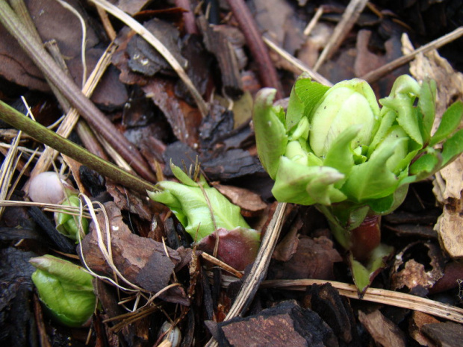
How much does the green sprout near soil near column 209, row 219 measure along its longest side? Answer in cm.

approx. 3.7 cm

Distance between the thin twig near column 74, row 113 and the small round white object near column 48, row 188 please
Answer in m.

approx. 0.031 m

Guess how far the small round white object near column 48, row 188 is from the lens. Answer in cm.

approx. 17.1 cm

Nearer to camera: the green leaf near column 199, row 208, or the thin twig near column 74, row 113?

the green leaf

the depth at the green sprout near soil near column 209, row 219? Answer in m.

approx. 0.160 m

